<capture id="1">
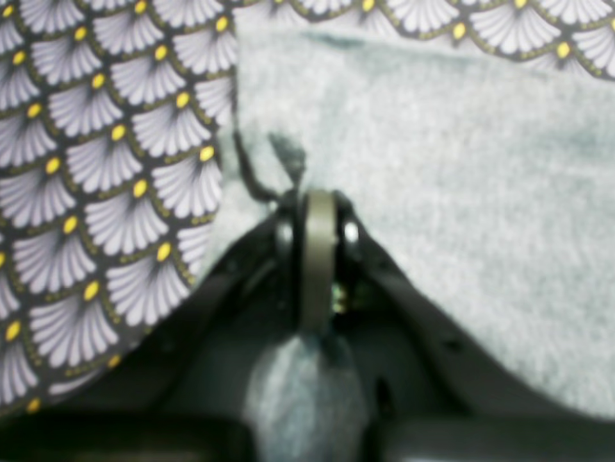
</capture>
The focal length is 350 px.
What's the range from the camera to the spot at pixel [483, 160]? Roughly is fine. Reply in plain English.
The range from the camera to the spot at pixel [483, 160] is 13cm.
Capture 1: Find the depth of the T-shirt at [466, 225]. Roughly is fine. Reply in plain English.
Along the camera's viewing axis, the T-shirt at [466, 225] is 12cm out.
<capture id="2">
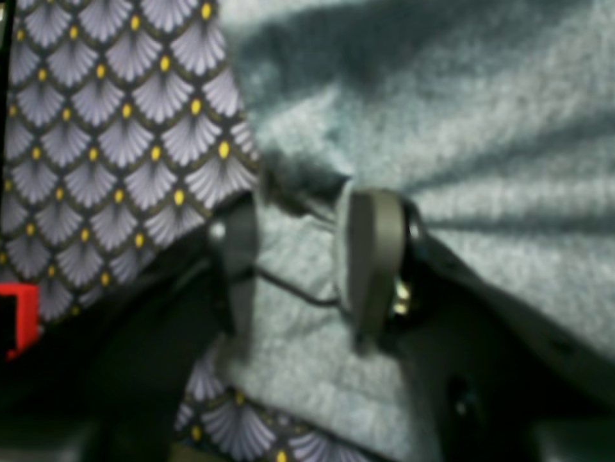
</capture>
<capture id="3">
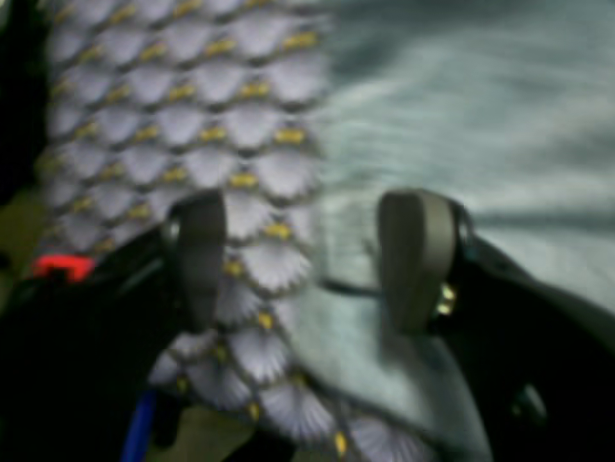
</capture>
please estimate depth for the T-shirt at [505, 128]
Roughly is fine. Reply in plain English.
The T-shirt at [505, 128] appears at a camera distance of 12cm.
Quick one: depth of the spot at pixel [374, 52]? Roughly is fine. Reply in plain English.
The spot at pixel [374, 52] has a depth from the camera of 14cm.
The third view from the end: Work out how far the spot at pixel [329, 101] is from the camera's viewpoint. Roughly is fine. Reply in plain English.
The distance from the camera to the spot at pixel [329, 101] comes out to 13cm.
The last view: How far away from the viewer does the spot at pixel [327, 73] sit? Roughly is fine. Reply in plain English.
The spot at pixel [327, 73] has a depth from the camera of 14cm.
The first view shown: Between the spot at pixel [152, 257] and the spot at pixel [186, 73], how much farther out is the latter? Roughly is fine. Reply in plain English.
From the viewpoint, the spot at pixel [186, 73] is farther than the spot at pixel [152, 257] by approximately 2cm.
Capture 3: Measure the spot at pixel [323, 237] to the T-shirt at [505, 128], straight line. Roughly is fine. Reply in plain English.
The 3D distance between the spot at pixel [323, 237] and the T-shirt at [505, 128] comes to 8cm.
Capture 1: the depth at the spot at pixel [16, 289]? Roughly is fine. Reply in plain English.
The photo places the spot at pixel [16, 289] at a depth of 12cm.
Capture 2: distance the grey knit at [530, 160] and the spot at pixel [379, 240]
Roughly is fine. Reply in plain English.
Taking depth into account, the grey knit at [530, 160] and the spot at pixel [379, 240] are 6cm apart.
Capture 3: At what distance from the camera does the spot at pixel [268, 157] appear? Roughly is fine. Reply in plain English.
From the look of it, the spot at pixel [268, 157] is 15cm from the camera.
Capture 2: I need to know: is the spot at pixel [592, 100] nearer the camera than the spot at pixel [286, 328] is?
yes
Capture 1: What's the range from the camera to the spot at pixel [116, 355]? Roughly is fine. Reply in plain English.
The camera depth at the spot at pixel [116, 355] is 12cm.
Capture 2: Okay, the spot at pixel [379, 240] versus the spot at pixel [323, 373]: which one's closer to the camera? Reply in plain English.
When the spot at pixel [379, 240] and the spot at pixel [323, 373] are compared by distance to the camera, the closer is the spot at pixel [379, 240].
